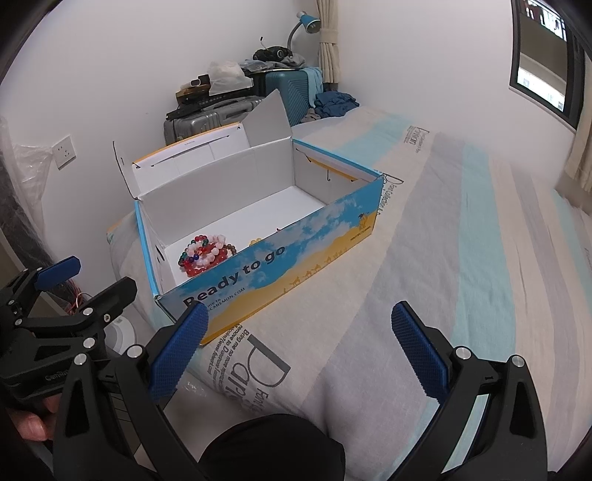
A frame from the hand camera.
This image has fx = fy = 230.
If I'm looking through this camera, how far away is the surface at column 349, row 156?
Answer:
Its depth is about 70.0 cm.
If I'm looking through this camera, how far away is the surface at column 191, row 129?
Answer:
Its depth is about 64.1 cm.
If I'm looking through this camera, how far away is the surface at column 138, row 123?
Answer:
Its depth is about 66.1 cm.
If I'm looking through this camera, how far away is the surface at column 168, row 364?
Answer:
Its depth is about 6.6 cm.
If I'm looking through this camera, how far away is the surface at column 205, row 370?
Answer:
Its depth is about 26.1 cm.
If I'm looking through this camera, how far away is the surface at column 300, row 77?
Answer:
Its depth is about 90.8 cm.
